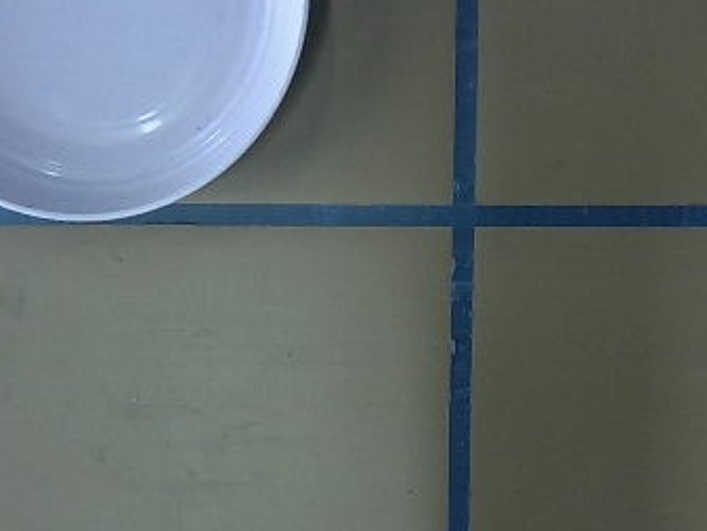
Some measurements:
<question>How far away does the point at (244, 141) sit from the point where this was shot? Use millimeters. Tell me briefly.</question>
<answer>The camera sees the point at (244, 141) at a depth of 413 millimeters.</answer>
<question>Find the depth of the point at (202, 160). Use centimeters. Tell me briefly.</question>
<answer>In camera coordinates, the point at (202, 160) has a depth of 42.3 centimeters.</answer>
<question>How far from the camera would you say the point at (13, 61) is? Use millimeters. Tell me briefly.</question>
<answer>The point at (13, 61) appears at a camera distance of 434 millimeters.</answer>
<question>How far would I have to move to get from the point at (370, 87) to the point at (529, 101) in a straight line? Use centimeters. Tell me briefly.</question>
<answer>The point at (370, 87) and the point at (529, 101) sit about 7.0 centimeters from each other.</answer>
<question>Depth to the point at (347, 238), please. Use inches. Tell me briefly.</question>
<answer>From the viewpoint of this photo, the point at (347, 238) is 17.2 inches away.</answer>
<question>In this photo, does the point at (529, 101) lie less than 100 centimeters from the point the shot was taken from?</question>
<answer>yes</answer>
